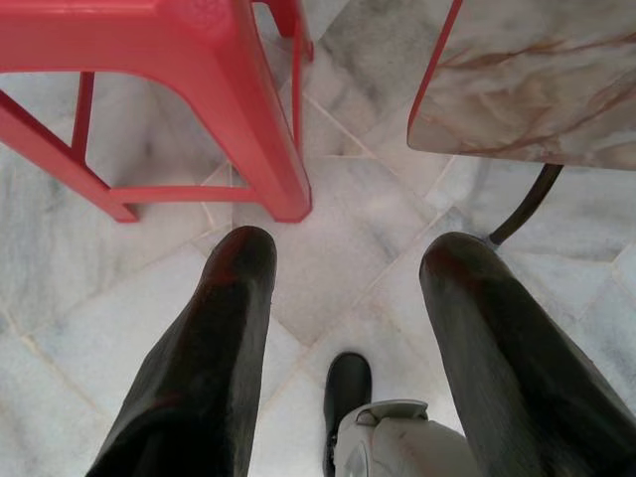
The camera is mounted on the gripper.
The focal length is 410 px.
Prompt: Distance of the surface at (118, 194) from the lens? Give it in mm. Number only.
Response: 571

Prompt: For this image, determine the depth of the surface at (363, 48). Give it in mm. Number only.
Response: 732

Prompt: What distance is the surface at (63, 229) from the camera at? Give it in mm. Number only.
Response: 689

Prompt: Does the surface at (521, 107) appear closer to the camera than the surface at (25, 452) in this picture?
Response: Yes.

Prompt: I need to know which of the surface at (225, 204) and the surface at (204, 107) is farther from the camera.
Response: surface at (225, 204)

